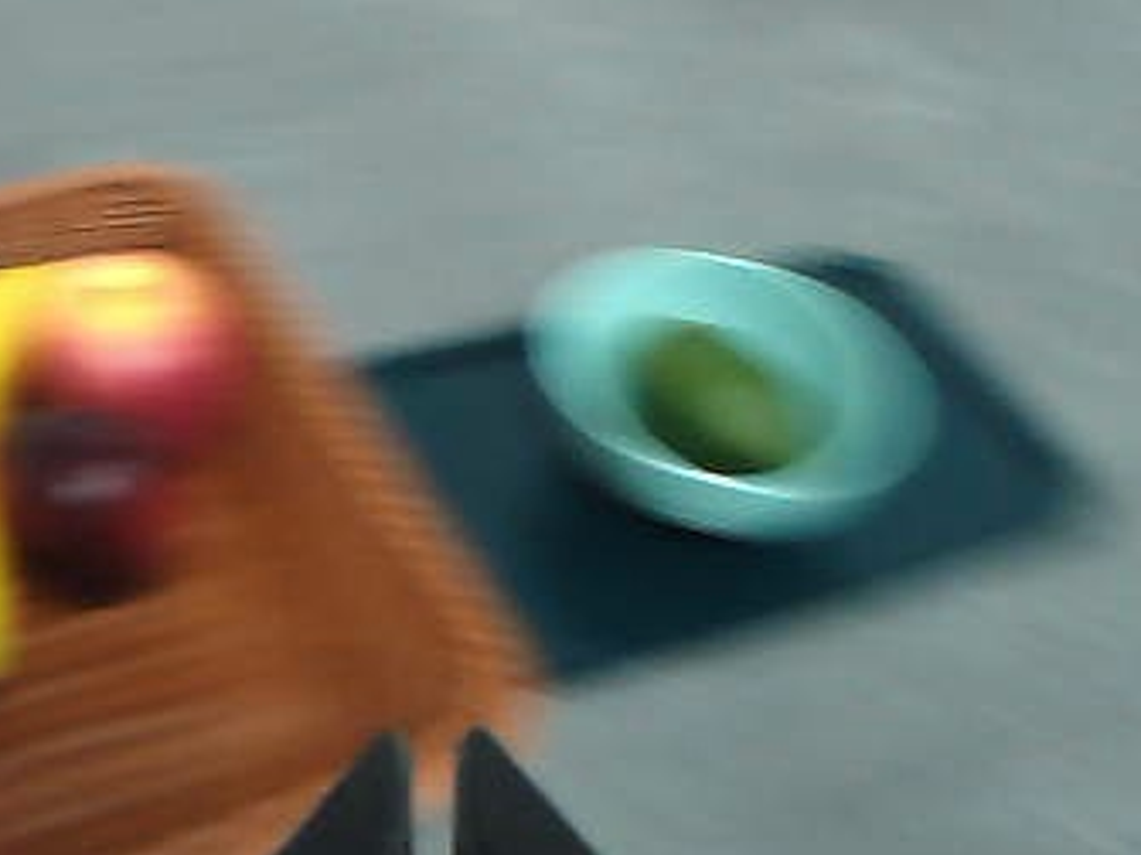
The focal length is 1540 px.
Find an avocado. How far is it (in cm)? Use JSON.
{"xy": [716, 407], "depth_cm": 55.7}
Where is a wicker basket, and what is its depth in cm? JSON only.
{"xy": [172, 727], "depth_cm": 49.0}
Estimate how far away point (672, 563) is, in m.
0.56
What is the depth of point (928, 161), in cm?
74.6
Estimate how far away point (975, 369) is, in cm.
64.2
